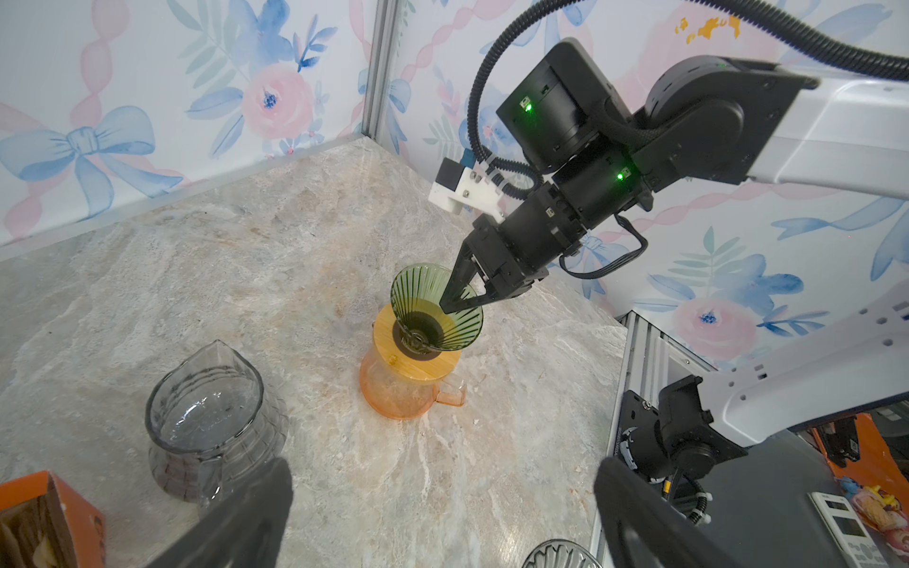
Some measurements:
Q1. The orange box near <74, 512> sideways from the fingers: how far? Reply in plain English.
A1. Something like 9.1 inches left.

Q2. How far should I advance the hand so its fingertips are level with the orange box near <74, 512>? Reply in plain English.
A2. About 2.4 inches, forward only.

Q3. For alignment with the orange box near <74, 512>, how much vertical motion in the tool frame does the gripper need? Reply in plain English.
A3. That's 4.6 inches down, gripper frame.

